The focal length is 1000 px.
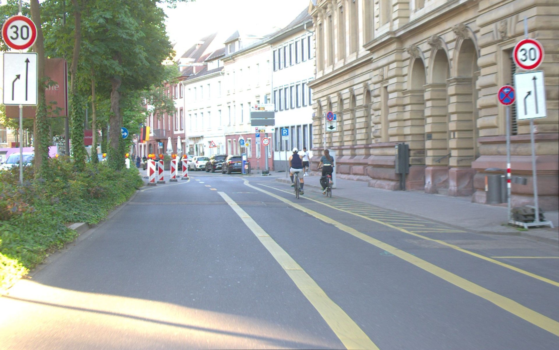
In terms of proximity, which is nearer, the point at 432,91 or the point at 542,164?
the point at 542,164

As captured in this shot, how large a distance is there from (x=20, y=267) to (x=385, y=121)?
1186 inches

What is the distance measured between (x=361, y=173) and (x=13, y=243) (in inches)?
1503

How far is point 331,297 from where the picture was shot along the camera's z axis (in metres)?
10.5

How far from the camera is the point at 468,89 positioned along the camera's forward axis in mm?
30042

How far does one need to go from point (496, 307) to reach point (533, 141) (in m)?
14.6

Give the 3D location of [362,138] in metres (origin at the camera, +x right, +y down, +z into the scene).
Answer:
(4.27, -1.67, 50.33)

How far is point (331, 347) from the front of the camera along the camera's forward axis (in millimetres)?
7838

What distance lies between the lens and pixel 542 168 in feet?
74.3

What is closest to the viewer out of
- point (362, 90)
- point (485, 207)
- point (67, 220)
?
point (67, 220)

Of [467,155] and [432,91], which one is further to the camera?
[432,91]

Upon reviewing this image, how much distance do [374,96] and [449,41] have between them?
15282 millimetres

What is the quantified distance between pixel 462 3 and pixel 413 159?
806 cm

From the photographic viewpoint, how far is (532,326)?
8.89m

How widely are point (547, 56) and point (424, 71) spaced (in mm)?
16662

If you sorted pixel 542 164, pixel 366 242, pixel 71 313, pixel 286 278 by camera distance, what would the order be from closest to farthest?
pixel 71 313 → pixel 286 278 → pixel 366 242 → pixel 542 164

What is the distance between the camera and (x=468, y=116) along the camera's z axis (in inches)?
1185

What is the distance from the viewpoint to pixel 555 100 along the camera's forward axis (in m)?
22.9

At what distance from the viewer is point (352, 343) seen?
8.05m

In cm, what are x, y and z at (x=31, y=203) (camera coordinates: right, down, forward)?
(-395, 51, 1602)

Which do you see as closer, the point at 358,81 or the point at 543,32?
the point at 543,32

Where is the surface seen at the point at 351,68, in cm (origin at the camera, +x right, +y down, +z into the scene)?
(382, -524, 5131)

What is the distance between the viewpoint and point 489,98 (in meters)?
26.9
